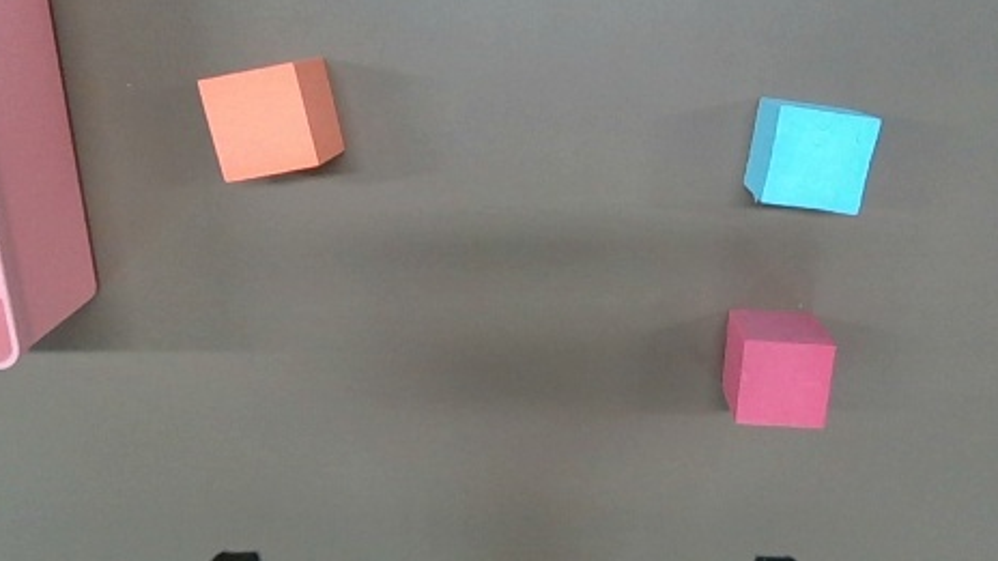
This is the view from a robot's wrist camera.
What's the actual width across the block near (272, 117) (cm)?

approximately 8 cm

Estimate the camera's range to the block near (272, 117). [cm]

approximately 49 cm

